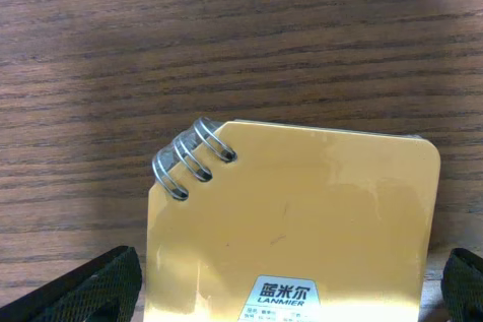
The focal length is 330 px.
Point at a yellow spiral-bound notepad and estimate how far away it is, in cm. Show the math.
Pixel: (291, 205)
Edge pixels: (148, 223), (428, 235)
Span in pixels = √((428 − 148)² + (235 − 223)²) = 280 px
Physical span ≈ 7.8 cm
Depth = focal length × physical span ÷ span in pixels = 330 × 7.8 ÷ 280 = 9.2 cm
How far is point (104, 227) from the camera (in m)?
0.109
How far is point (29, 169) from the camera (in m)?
0.108
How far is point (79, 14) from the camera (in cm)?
10.3
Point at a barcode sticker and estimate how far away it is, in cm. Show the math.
Pixel: (282, 304)
Edge pixels: (246, 303), (319, 303)
Span in pixels = 319 − 246 = 73 px
Physical span ≈ 2.1 cm
Depth = focal length × physical span ÷ span in pixels = 330 × 2.1 ÷ 73 = 9.5 cm
